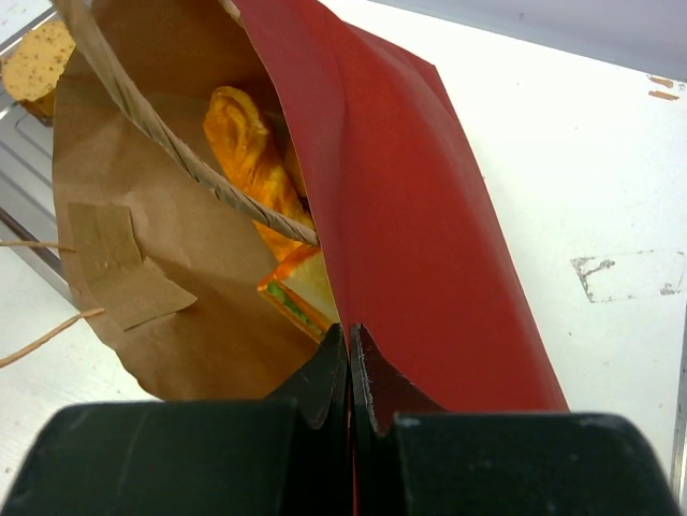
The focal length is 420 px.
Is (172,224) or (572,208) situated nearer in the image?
(172,224)

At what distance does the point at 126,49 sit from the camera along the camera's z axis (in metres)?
0.244

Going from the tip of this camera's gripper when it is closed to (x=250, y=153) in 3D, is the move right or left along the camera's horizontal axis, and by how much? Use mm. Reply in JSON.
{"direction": "left", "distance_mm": 67}

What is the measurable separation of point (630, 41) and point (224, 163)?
0.475 m

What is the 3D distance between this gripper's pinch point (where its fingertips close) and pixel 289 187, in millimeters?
161

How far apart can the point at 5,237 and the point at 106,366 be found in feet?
0.559

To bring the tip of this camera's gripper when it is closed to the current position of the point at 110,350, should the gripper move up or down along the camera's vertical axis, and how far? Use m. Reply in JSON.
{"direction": "down", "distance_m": 0.059}

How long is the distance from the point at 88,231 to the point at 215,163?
9.4cm

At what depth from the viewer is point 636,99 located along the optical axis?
45.9 centimetres

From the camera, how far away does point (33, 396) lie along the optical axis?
14.22 inches

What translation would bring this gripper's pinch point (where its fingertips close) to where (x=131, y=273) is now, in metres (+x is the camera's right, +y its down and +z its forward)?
(-0.148, -0.012, 0.134)

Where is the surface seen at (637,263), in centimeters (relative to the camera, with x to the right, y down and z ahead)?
(27.2, -0.1, 39.9)

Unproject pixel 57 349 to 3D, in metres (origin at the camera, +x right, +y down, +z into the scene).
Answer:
(-0.264, 0.076, 0.374)

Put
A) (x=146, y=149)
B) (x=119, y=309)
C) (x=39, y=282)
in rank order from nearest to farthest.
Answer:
1. (x=119, y=309)
2. (x=146, y=149)
3. (x=39, y=282)

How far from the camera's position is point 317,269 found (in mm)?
218

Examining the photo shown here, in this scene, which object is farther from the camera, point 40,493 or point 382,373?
point 382,373

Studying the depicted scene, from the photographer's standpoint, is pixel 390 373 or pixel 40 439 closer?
pixel 40 439

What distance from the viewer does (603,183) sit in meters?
0.426

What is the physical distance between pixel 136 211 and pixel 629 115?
0.495 metres

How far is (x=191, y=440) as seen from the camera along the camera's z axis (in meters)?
0.032

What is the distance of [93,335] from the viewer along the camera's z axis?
37.7 cm

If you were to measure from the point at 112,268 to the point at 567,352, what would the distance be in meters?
0.371

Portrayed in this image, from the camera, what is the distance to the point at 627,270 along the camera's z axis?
1.302ft

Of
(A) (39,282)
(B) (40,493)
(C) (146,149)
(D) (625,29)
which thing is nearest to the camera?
(B) (40,493)

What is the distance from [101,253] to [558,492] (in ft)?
1.011

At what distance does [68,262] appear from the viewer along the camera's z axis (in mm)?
265

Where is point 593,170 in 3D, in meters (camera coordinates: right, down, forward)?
(0.248, -0.097, 0.431)
